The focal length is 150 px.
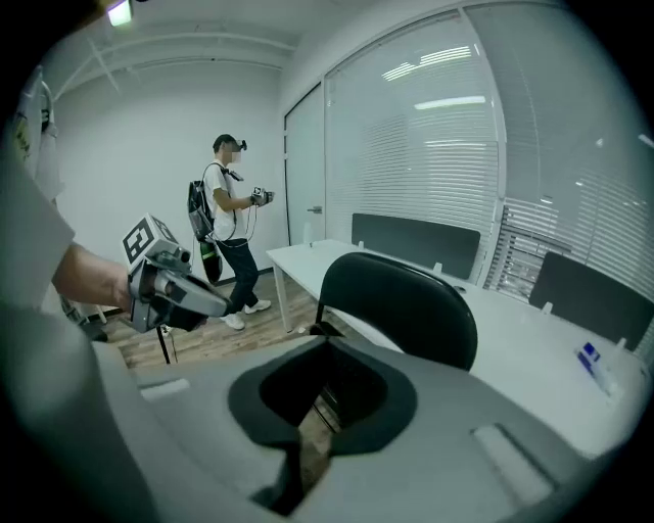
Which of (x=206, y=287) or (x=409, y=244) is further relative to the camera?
(x=409, y=244)

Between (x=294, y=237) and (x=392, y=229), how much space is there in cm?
150.5

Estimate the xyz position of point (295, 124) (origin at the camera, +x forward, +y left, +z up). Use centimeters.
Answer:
(149.0, 40.1, 169.3)

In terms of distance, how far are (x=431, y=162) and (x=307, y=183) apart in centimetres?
125.3

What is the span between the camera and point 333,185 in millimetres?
1218

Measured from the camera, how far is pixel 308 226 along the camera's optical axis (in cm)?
103.5

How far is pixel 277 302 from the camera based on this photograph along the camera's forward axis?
1.712m

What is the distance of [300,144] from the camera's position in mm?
1488

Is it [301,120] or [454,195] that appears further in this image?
[301,120]

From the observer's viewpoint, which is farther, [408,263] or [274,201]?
[274,201]

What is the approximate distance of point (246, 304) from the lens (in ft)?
4.854

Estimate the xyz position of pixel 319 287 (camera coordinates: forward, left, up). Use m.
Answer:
(0.609, 0.037, -0.102)

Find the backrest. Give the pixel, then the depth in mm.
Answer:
[403,300], 292 mm

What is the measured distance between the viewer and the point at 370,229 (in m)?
0.991

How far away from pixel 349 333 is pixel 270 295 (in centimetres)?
109.9

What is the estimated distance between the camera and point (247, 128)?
61.01 inches

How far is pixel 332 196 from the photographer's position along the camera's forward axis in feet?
4.137

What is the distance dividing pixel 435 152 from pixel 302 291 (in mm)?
1875
